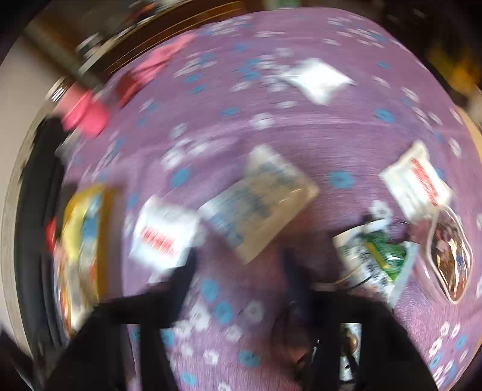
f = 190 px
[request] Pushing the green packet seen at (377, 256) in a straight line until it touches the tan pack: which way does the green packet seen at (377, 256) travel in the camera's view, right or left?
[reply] left
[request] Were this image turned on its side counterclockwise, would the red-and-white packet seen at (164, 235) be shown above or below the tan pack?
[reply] below
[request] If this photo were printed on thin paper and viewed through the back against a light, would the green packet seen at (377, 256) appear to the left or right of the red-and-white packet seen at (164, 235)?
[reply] left
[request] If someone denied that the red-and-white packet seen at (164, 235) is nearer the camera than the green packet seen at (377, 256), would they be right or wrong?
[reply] right
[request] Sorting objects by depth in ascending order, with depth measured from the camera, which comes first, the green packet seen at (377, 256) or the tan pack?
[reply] the green packet
